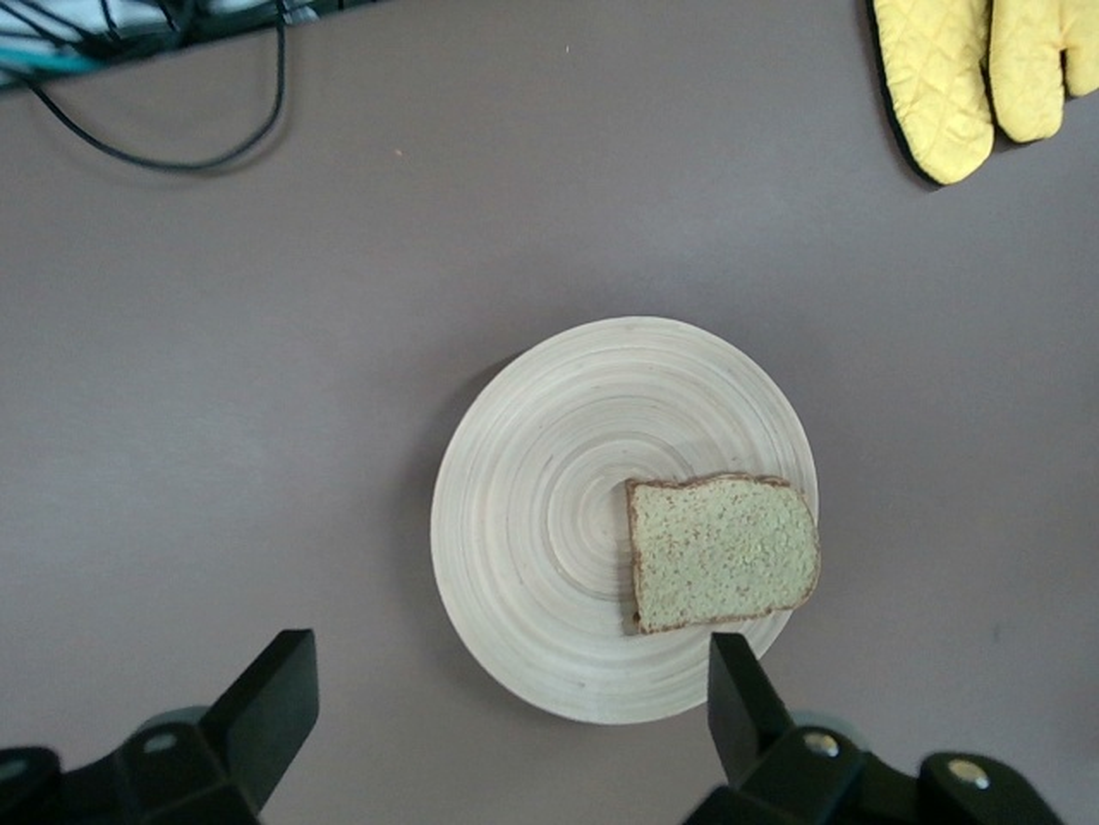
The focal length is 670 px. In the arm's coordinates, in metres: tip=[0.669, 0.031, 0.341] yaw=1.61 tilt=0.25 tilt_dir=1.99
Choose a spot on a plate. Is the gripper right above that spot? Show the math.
Plate: at (533, 516)
Spot straight below the gripper: (440, 515)
Error right in the picture ≈ 0.070 m
Error up in the picture ≈ -0.008 m
Picture right, in the arm's axes = (cos(yaw), sin(yaw)) = (cos(1.61), sin(1.61)) = (-0.039, 0.999)
Picture up, in the arm's axes = (-sin(yaw), cos(yaw)) = (-0.999, -0.039)
Move = error right × picture right + error up × picture up = 0.070 × (-0.039, 0.999) + (-0.008) × (-0.999, -0.039) = (0.005, 0.070) m
Target = tip + move = (0.669, 0.031) + (0.005, 0.070) = (0.674, 0.101) m
Length of the move = √(0.005² + 0.070²) = 0.070 m
Lined up (within 0.02 m)? 0.070 ≥ 0.02, so no
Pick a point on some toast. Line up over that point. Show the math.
Toast: at (722, 552)
Spot straight below the gripper: (440, 515)
Error right in the picture ≈ 0.213 m
Error up in the picture ≈ -0.040 m
Picture right, in the arm's axes = (cos(yaw), sin(yaw)) = (cos(1.61), sin(1.61)) = (-0.039, 0.999)
Picture up, in the arm's axes = (-sin(yaw), cos(yaw)) = (-0.999, -0.039)
Move = error right × picture right + error up × picture up = 0.213 × (-0.039, 0.999) + (-0.040) × (-0.999, -0.039) = (0.032, 0.214) m
Target = tip + move = (0.669, 0.031) + (0.032, 0.214) = (0.701, 0.245) m
Length of the move = √(0.032² + 0.214²) = 0.216 m
Lined up to begin with (within 0.02 m)? 0.216 ≥ 0.02, so no
